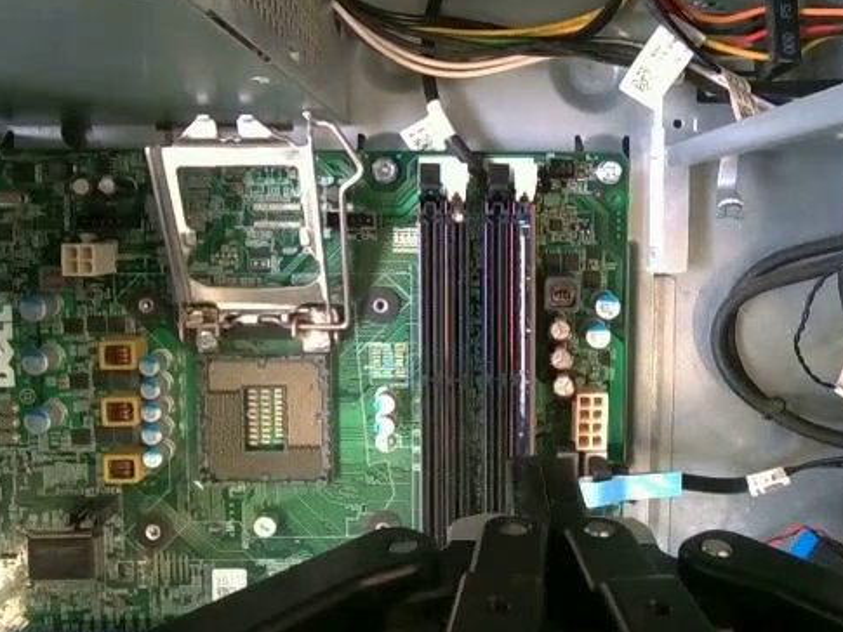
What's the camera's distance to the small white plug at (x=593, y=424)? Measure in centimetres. Approx. 21.9 cm
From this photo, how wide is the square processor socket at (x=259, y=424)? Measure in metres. Approx. 0.039 m
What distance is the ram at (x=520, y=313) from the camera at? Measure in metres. Approx. 0.213 m
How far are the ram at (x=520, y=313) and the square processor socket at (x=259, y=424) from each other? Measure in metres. Approx. 0.092 m
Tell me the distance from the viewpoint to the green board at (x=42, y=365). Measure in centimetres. Approx. 20.8 cm
